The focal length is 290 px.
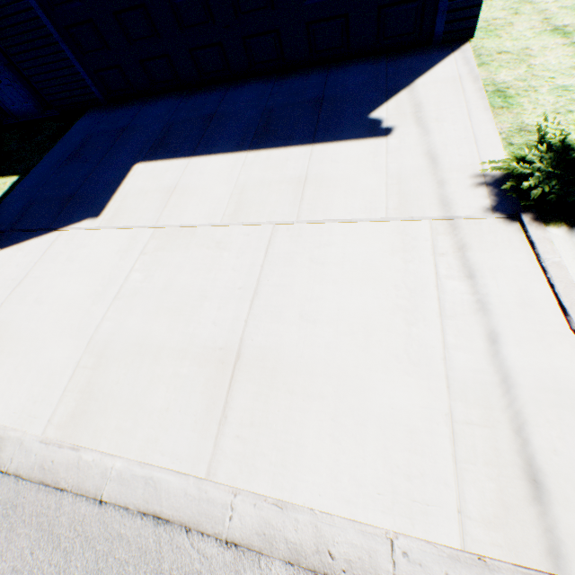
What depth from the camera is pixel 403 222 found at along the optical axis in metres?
3.79

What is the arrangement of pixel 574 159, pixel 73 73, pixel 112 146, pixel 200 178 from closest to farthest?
pixel 574 159, pixel 200 178, pixel 112 146, pixel 73 73

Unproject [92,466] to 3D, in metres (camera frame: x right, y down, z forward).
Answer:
(-2.02, 1.86, 2.98)

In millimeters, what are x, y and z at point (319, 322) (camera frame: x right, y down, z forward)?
(358, 398, 3225)

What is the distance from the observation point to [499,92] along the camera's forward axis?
4.76m

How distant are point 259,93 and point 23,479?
7766 millimetres

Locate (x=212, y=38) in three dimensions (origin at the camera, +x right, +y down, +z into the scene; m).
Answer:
(-1.74, -5.77, 6.65)

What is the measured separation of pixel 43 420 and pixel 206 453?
84.5 inches

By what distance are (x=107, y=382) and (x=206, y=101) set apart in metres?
6.76

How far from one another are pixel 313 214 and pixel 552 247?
9.16 feet

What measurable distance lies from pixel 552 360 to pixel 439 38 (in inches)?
266

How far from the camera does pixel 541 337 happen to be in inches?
105

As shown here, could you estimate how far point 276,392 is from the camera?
9.66ft

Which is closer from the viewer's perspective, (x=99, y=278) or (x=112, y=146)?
(x=99, y=278)

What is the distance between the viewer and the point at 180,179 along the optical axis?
18.1ft

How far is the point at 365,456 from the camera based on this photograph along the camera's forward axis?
8.18 ft

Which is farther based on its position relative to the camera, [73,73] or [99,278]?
[73,73]

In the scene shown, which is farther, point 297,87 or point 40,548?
point 297,87

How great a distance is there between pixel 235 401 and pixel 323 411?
91 centimetres

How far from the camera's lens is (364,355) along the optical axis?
2.93 meters

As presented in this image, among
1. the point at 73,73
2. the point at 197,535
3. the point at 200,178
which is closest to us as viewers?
the point at 197,535

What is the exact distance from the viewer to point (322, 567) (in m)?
2.19

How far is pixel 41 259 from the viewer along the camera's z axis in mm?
5094
